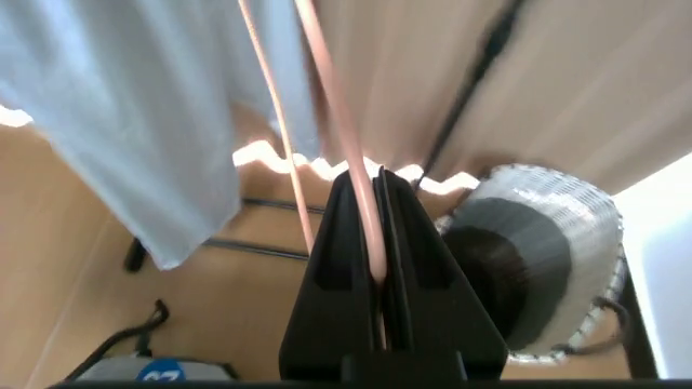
Which is closer to the camera if you compare the spot at pixel <256, 237> and the spot at pixel <122, 174>?
A: the spot at pixel <122, 174>
B: the spot at pixel <256, 237>
A
please estimate depth for the spot at pixel <193, 285>
A: 61.6 centimetres
B: 101.7 centimetres
B
What's the 3D distance the spot at pixel <193, 285> to the spot at pixel <256, 237>?
A: 22.7 centimetres
B: 44.7 centimetres
C: 16.2 centimetres
D: 31.8 centimetres
A
